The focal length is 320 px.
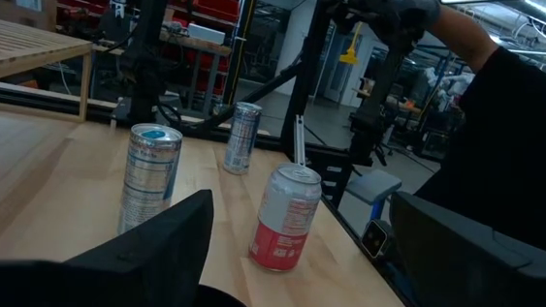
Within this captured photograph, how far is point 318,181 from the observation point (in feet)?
1.174

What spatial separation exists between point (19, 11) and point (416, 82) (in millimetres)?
4412

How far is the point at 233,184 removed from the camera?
1.927 ft

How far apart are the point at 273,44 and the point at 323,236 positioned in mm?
4824

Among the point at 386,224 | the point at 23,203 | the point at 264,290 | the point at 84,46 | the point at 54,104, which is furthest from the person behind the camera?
the point at 54,104

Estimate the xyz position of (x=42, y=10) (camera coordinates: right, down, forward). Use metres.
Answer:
(-1.649, -1.026, 2.264)

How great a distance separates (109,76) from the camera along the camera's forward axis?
122.32 inches

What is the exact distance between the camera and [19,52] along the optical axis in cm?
37.1

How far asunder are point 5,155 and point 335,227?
0.522 metres

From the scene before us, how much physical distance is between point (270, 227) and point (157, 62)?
1.645 feet

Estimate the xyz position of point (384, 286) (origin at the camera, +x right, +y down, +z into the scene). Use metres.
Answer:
(0.148, 0.176, 0.411)

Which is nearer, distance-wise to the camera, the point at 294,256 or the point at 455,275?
the point at 455,275

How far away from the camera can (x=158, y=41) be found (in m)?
0.703

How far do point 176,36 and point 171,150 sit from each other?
98.35 inches

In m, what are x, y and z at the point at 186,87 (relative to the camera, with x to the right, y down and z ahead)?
(-0.962, -0.736, 3.531)

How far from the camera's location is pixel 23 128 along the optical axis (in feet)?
1.887

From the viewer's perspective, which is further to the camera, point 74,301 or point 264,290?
point 264,290

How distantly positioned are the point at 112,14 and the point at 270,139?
2.538 meters

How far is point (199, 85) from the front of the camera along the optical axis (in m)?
3.532

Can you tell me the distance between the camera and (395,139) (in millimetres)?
4747

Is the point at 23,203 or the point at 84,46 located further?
the point at 84,46

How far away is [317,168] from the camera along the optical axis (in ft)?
2.902

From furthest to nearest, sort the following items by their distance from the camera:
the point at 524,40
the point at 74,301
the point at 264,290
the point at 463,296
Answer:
1. the point at 524,40
2. the point at 264,290
3. the point at 463,296
4. the point at 74,301
